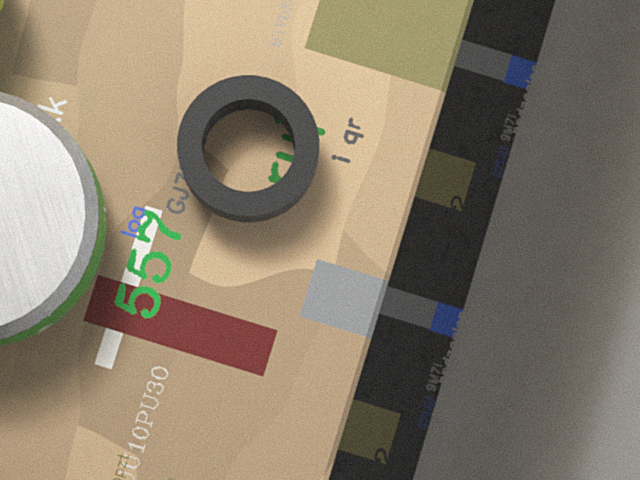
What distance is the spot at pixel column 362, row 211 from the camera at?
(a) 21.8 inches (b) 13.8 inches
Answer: (a)
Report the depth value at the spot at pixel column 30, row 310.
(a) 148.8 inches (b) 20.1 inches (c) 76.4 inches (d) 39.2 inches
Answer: (b)
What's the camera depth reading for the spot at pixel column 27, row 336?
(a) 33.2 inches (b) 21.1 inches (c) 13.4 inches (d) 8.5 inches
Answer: (b)
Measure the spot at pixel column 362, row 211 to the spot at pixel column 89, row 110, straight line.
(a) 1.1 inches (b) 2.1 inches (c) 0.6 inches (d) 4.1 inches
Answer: (d)
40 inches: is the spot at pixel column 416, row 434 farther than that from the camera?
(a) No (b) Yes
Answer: (b)
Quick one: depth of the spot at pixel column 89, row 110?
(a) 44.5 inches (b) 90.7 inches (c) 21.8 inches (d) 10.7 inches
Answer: (c)
